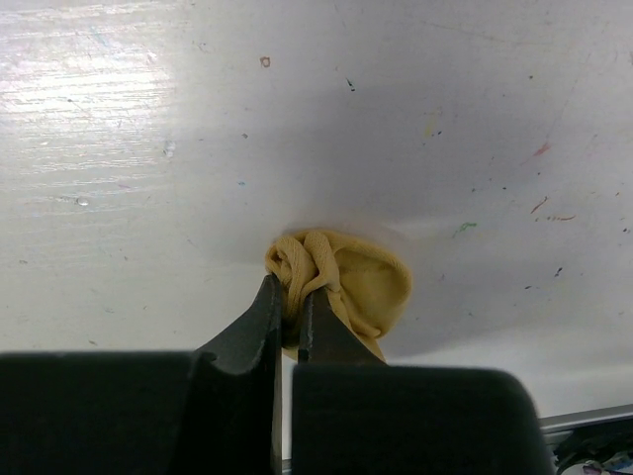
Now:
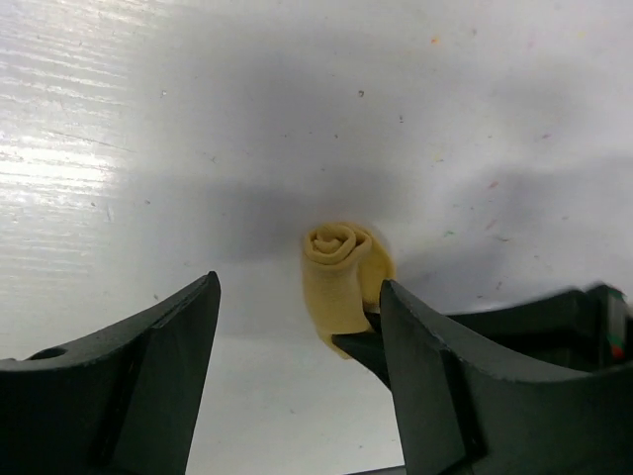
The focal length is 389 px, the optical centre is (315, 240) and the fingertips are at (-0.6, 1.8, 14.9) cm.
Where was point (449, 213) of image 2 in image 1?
[466, 201]
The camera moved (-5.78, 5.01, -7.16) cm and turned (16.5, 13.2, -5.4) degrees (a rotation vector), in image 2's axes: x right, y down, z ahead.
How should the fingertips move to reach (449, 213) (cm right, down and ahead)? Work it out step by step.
Same point in image 1: (466, 201)
Lens distortion: small
Corrected for the turn = (466, 201) rotated by (-16.5, -13.2, 5.4) degrees = (369, 323)
Parallax in y = 323 - 213 = 110 px
Pixels from centre = 323 - 240 = 83 px
Depth = (focal length · move down - pixels from centre · move ahead) / parallax = (389 · 5.01 - 83 · (-7.16)) / 110 = (1948.89 - (-594.28)) / 110 = 2543.17 / 110 = 23.1 cm
Right of the camera = (x - centre x) · depth / focal length = (449 - 315) · 23.1 / 389 = 8.0 cm
Down from the camera = (y - centre y) · depth / focal length = (213 - 240) · 23.1 / 389 = -1.6 cm
From the fingertips = (right, down, depth) - fingertips = (8.0, -1.6, 23.1) - (-0.6, 1.8, 14.9) = (8.6, -3.4, 8.2) cm
Is that point where the fingertips would close? no
